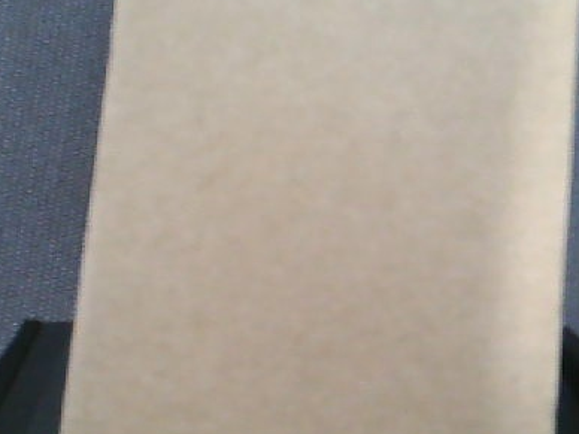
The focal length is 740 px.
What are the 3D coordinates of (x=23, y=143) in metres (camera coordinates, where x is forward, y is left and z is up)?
(0.249, 0.090, 0.025)

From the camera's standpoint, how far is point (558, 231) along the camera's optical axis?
76 mm

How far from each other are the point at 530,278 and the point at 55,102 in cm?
19.6

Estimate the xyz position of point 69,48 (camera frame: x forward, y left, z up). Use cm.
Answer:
(23.8, 7.2, 5.5)

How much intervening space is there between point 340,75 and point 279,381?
0.031 meters

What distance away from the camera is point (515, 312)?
2.92 inches

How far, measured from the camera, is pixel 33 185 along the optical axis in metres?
0.242

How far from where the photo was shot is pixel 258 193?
7.5cm

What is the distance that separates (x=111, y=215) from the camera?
0.249 feet

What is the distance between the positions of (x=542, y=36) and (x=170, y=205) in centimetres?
4.2

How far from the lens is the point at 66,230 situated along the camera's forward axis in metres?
0.234

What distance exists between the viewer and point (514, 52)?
75 mm

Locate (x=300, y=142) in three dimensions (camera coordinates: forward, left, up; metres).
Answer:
(0.075, -0.001, 0.008)

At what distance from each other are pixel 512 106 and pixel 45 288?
7.48 inches

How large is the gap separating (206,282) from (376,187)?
0.065 feet

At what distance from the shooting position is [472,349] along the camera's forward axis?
0.074 metres

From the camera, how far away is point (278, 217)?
0.246 feet
